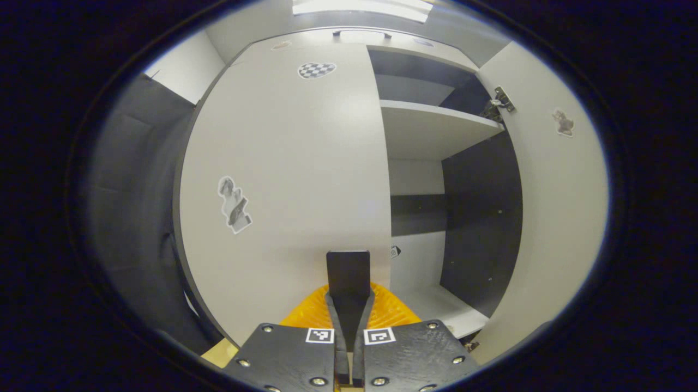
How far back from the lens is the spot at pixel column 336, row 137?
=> 0.164 m
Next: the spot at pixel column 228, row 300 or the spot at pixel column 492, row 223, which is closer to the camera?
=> The spot at pixel column 228, row 300
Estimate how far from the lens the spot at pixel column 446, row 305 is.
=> 0.314 m
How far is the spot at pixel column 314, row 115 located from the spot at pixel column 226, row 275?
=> 0.233 m
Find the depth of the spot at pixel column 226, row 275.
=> 0.151 m
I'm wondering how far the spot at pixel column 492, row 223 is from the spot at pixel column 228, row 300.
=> 0.461 m
